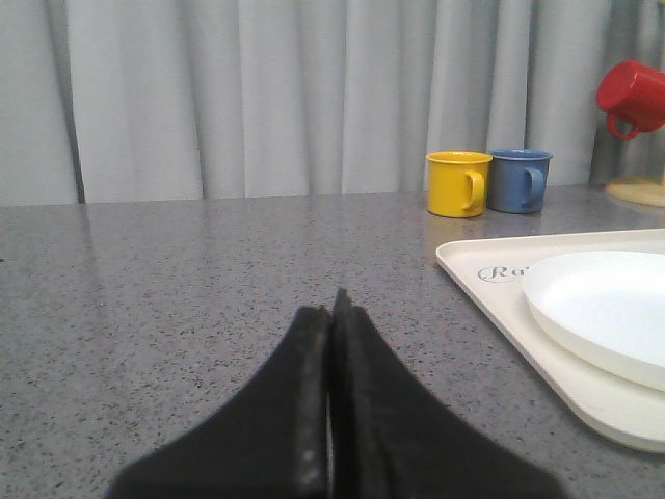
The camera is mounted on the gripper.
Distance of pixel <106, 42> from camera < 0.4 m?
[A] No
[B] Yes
A

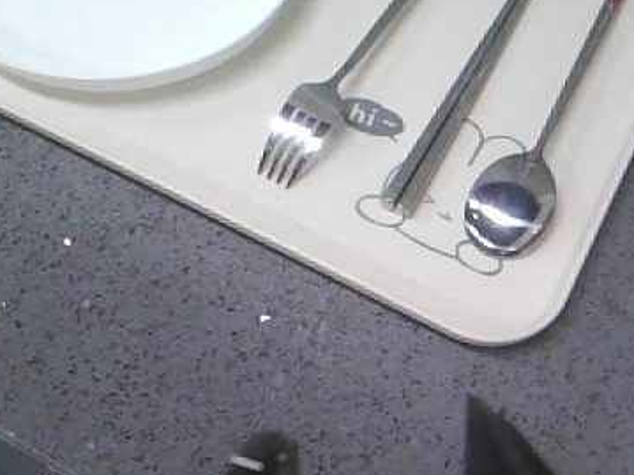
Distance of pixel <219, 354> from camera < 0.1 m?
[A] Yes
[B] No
B

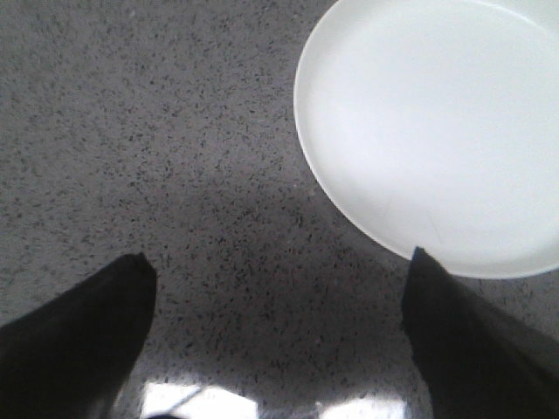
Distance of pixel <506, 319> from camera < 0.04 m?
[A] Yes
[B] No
B

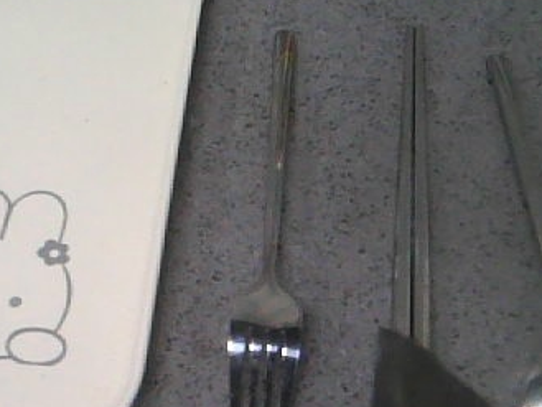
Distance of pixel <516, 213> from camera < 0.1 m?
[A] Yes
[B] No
B

